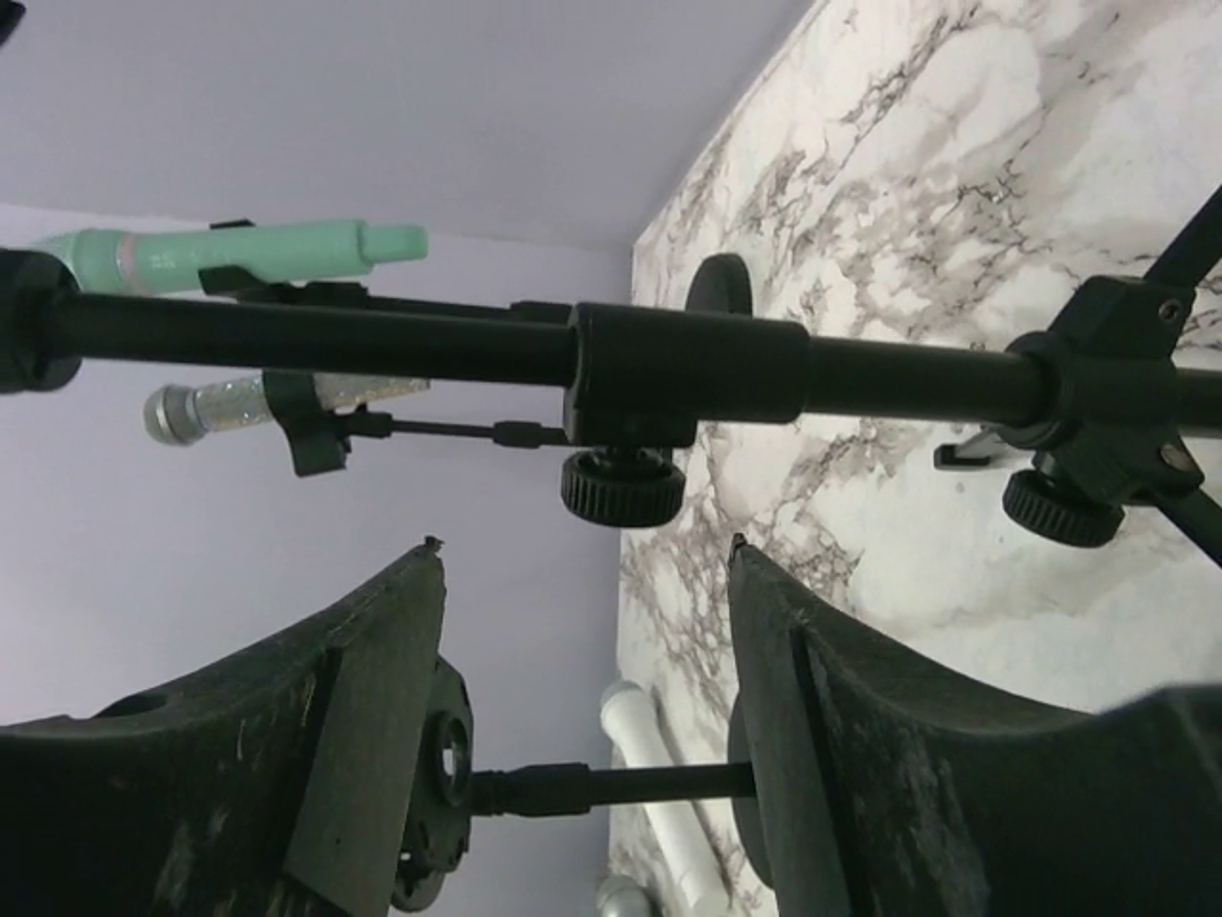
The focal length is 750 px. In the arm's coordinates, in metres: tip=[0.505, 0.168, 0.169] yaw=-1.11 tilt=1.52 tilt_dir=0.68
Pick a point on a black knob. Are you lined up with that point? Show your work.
Black knob: at (1051, 511)
Where the gripper would land if it went straight down: (1208, 599)
Offset right in the picture ≈ 0.027 m, ignoring height (the point only appears left of the landing spot because of the viewpoint)
Offset up in the picture ≈ 0.005 m
Picture right, in the arm's axes = (cos(yaw), sin(yaw)) = (cos(-1.11), sin(-1.11)) = (0.445, -0.896)
Picture up, in the arm's axes = (-sin(yaw), cos(yaw)) = (0.896, 0.445)
Move = offset right * picture right + offset up * picture up = 0.027 * (0.445, -0.896) + 0.005 * (0.896, 0.445) = (0.016, -0.022) m
Target = tip + move = (0.505, 0.168) + (0.016, -0.022) = (0.521, 0.146) m
Length of the move = sqrt(0.016^2 + (-0.022)^2) = 0.027 m
Lined up (within 0.02 m)? 0.027 >= 0.02, so no
